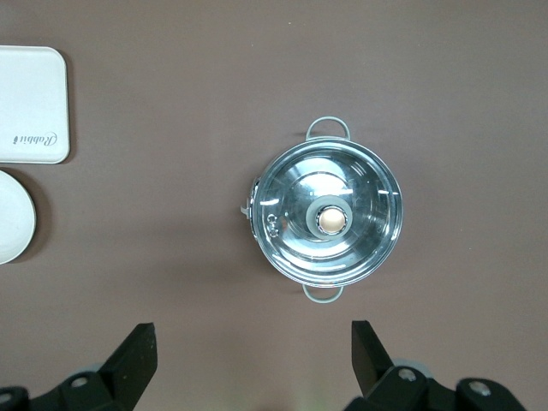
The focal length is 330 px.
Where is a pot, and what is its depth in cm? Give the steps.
Pixel: (324, 211)
Edge pixels: (272, 265), (380, 159)
Size in the image = √((380 − 272)² + (265 − 159)²) = 151 px
Real size ≈ 24.7 cm
Depth = focal length × real size / size in the image = 330 × 24.7 / 151 = 54.0 cm
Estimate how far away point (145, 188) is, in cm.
66.7
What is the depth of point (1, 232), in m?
0.68
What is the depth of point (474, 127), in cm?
64.4
